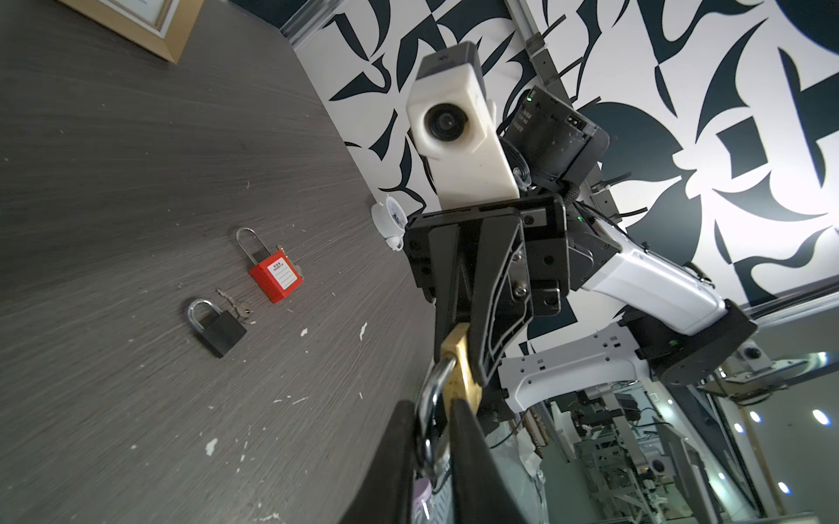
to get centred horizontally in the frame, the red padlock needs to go right.
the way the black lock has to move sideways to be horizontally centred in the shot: right.
